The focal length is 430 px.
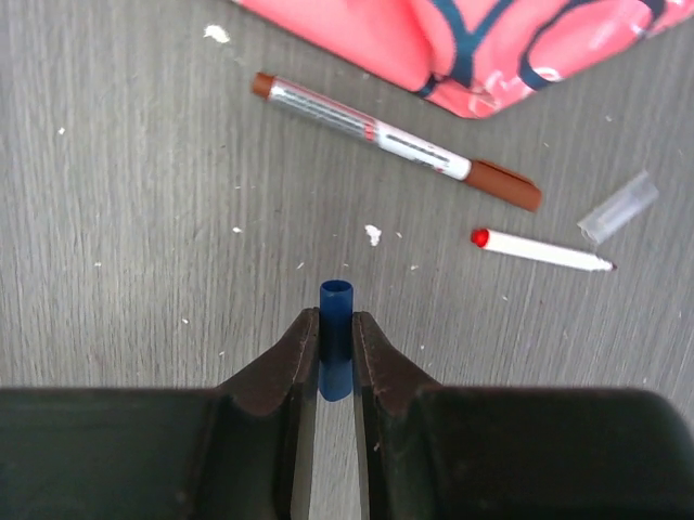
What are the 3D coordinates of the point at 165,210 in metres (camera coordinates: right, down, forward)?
(-0.076, -0.023, 0.182)

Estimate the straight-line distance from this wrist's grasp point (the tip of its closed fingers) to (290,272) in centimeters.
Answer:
5.7

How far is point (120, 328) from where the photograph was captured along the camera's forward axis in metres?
0.193

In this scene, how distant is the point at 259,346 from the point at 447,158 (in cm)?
12.4

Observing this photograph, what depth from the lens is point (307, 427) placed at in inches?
3.83

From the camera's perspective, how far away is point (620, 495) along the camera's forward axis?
0.095ft

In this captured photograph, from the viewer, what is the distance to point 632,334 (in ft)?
0.821

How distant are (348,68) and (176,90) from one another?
72mm

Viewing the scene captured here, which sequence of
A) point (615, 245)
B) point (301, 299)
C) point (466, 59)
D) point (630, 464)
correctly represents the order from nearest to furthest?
point (630, 464) < point (466, 59) < point (301, 299) < point (615, 245)

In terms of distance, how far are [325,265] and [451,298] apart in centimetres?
6.9

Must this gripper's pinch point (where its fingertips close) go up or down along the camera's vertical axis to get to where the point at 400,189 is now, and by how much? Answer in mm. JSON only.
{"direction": "up", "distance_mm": 53}

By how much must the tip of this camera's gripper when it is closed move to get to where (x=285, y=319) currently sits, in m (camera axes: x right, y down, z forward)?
(-0.025, 0.008, 0.057)

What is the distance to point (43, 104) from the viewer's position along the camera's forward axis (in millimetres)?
163

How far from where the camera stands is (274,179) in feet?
0.615

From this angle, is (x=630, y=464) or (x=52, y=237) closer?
(x=630, y=464)

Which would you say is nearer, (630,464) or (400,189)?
(630,464)

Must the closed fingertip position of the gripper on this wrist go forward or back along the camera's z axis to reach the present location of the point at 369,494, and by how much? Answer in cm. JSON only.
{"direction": "back", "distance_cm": 8.0}

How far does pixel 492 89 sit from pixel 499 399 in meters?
0.166

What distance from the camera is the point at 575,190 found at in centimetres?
21.6

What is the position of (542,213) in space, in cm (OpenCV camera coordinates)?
(10.3, -2.6, 21.7)

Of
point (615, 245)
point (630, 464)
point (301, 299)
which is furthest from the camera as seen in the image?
point (615, 245)

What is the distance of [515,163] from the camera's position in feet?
0.676

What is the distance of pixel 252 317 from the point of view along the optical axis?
20.3 centimetres

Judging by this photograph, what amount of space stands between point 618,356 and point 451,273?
12.7 centimetres

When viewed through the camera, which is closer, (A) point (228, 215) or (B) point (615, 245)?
(A) point (228, 215)

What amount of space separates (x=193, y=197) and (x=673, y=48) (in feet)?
0.784

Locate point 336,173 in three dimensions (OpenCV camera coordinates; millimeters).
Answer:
(-2, -41, 192)
